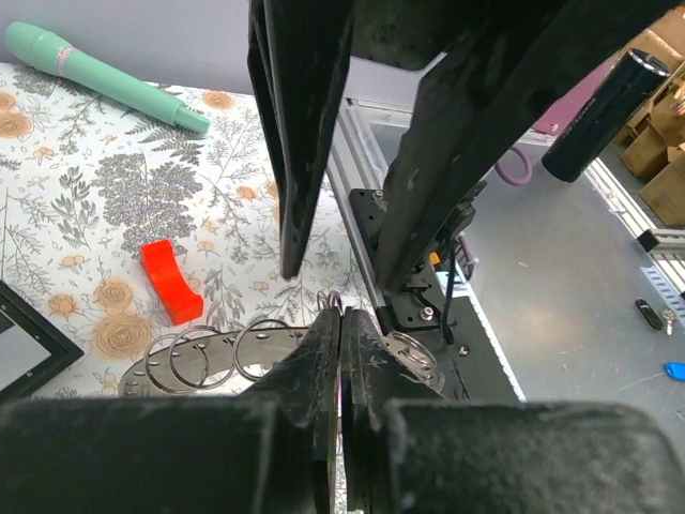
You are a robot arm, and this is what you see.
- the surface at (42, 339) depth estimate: 0.338 metres
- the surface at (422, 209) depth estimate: 0.132 metres
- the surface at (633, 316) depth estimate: 0.604 metres
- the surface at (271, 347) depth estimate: 0.411 metres
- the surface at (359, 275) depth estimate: 0.501 metres
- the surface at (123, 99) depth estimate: 0.542 metres
